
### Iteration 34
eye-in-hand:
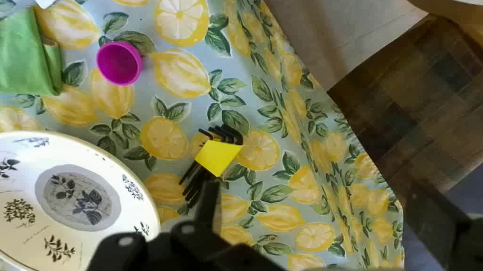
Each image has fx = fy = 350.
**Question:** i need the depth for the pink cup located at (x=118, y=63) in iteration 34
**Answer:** 50.5 centimeters.


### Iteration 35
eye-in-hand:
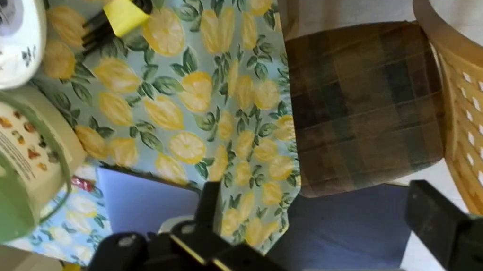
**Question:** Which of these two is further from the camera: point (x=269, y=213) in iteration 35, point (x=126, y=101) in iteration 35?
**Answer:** Point (x=269, y=213) in iteration 35.


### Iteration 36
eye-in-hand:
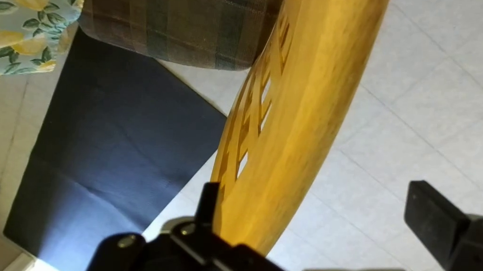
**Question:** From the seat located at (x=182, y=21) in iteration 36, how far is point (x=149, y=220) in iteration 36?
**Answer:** 136.3 centimeters.

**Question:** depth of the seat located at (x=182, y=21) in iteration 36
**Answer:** 72.1 centimeters.

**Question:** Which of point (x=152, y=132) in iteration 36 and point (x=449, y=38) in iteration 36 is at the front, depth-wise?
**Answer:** Point (x=449, y=38) in iteration 36.

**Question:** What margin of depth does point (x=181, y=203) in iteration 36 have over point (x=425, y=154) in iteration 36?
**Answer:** 49.8 centimeters.

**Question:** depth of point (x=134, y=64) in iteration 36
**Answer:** 137.0 centimeters.

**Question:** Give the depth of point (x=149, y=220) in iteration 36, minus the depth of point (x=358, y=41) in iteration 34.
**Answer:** 62.8 centimeters.

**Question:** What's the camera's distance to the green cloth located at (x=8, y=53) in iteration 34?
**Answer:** 50.9 centimeters.

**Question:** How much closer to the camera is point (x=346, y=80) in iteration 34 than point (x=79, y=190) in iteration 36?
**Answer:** 105.2 centimeters.

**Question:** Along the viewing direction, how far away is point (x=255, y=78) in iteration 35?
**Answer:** 84.6 centimeters.

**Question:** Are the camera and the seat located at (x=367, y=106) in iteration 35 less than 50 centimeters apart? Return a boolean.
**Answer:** False

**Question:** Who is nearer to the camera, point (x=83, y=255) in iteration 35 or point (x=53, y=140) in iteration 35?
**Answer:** Point (x=53, y=140) in iteration 35.

